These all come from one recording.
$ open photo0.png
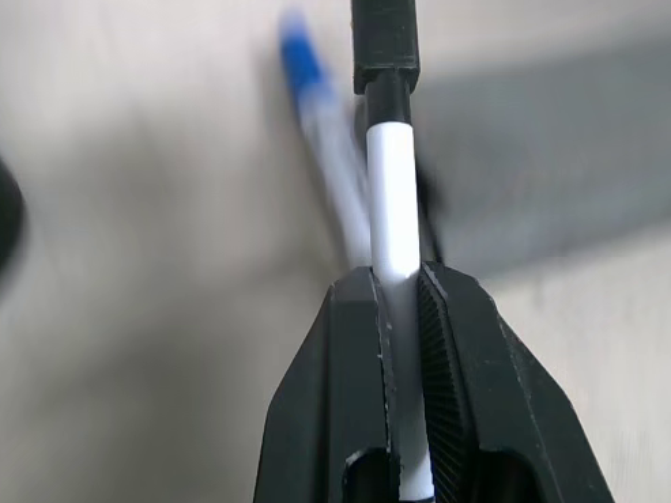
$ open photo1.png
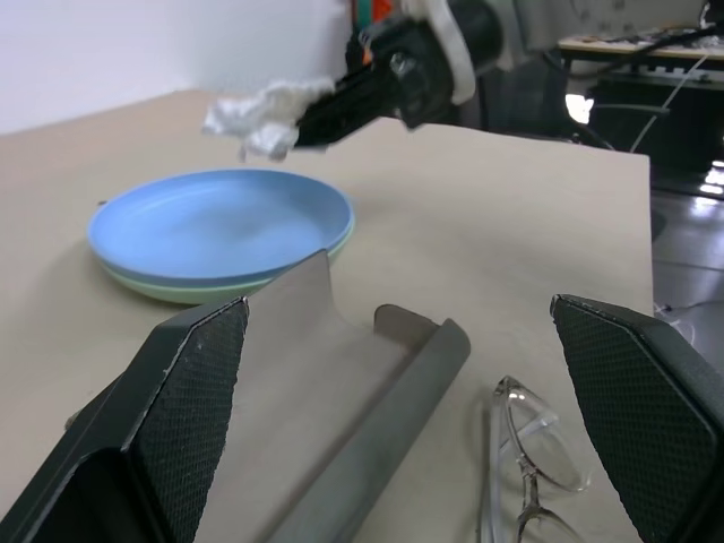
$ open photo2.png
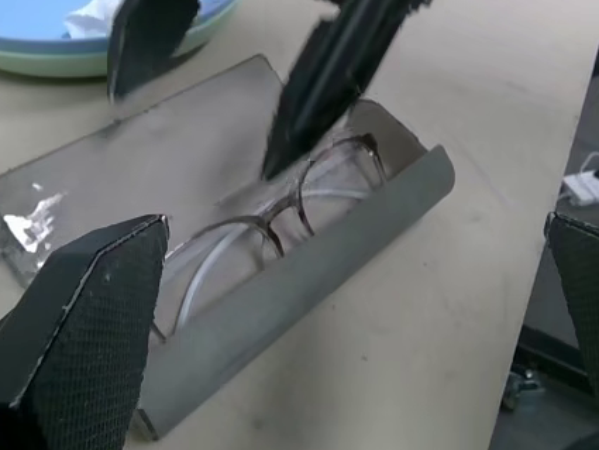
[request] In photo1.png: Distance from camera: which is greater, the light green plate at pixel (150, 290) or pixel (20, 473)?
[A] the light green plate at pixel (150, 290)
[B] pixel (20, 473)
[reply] A
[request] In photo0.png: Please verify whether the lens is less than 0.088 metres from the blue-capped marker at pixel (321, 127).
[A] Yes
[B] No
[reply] B
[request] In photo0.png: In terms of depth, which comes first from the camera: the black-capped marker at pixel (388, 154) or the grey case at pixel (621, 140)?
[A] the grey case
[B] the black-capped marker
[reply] B
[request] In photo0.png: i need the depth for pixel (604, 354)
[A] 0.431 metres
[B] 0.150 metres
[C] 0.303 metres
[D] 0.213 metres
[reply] B
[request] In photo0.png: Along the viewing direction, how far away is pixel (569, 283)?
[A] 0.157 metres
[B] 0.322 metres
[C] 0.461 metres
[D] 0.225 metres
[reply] A
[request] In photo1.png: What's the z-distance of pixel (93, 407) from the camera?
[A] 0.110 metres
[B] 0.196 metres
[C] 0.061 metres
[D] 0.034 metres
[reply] C
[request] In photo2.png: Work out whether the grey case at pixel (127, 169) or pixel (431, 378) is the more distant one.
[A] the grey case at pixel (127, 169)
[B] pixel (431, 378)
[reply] A
